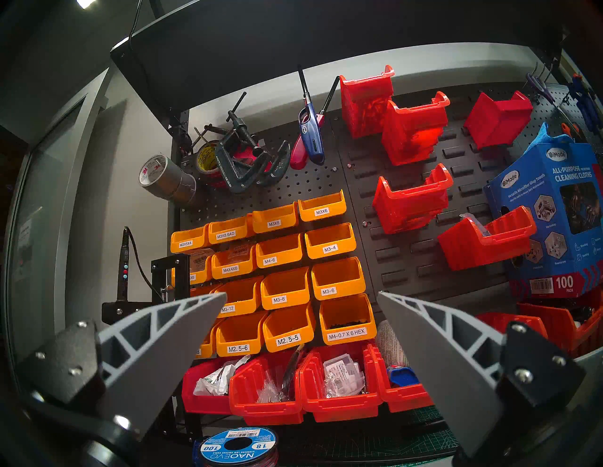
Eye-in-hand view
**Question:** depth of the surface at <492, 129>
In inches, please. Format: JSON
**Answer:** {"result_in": 16}

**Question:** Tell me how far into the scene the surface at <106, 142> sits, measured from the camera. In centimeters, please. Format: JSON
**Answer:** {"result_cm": 100}

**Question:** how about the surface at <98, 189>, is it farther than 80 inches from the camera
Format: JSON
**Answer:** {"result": false}

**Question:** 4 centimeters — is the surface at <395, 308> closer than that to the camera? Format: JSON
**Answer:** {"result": false}

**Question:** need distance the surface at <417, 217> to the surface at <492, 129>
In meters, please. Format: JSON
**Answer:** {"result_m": 0.28}

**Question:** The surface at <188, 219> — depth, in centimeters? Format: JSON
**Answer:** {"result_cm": 61}

